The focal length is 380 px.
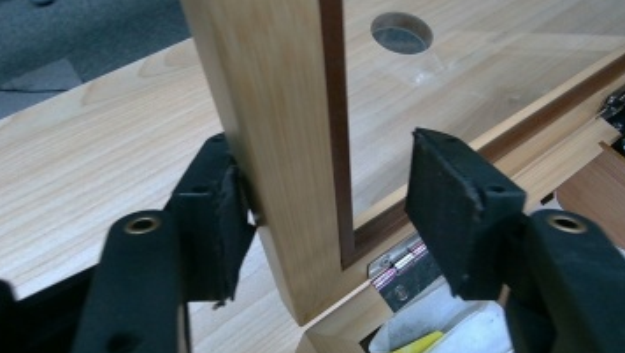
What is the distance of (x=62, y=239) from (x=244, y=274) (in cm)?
10.1

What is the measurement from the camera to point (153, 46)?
118.1 centimetres

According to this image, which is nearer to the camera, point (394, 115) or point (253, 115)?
point (253, 115)

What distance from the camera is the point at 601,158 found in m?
0.17

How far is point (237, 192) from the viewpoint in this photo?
8.4 centimetres

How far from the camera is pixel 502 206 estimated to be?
0.08 meters

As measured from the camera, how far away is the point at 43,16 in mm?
1206

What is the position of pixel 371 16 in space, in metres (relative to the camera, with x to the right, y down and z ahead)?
(0.048, -0.132, 0.312)

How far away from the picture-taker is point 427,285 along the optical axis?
0.13 meters

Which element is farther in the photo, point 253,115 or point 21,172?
point 21,172

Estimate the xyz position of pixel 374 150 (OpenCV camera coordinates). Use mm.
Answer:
(40, -17, 246)

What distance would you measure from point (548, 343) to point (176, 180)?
0.661 ft

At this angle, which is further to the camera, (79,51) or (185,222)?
(79,51)

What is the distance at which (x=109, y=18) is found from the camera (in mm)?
1228

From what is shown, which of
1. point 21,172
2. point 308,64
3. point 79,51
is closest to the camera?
point 308,64

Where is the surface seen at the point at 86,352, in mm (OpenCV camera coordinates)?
(-28, 22, 46)

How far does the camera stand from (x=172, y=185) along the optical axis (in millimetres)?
222

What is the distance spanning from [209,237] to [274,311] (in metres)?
0.13

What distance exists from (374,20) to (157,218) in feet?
0.94

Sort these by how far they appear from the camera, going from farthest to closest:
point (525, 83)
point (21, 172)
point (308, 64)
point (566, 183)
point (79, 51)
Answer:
point (79, 51), point (525, 83), point (21, 172), point (566, 183), point (308, 64)

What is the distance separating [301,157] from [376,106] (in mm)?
202

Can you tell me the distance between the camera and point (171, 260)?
62 millimetres

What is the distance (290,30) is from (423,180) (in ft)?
0.18
